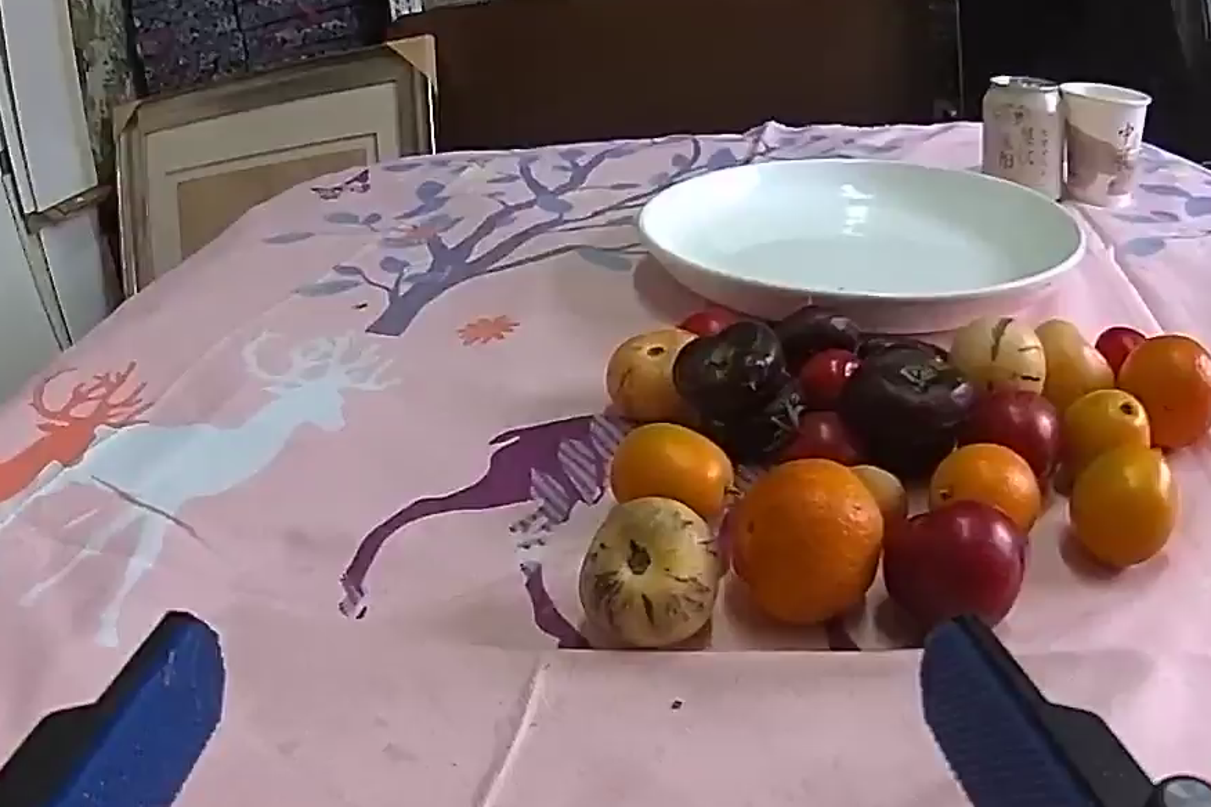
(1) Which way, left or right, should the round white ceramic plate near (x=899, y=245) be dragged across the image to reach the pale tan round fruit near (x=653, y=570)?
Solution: Left.
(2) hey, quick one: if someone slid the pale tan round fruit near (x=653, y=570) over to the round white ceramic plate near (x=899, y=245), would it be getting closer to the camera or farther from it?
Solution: Farther.
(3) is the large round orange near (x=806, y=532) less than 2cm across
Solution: No.
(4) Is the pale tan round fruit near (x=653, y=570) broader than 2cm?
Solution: Yes.
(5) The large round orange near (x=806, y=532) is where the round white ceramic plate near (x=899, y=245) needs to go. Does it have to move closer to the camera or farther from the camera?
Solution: Closer.
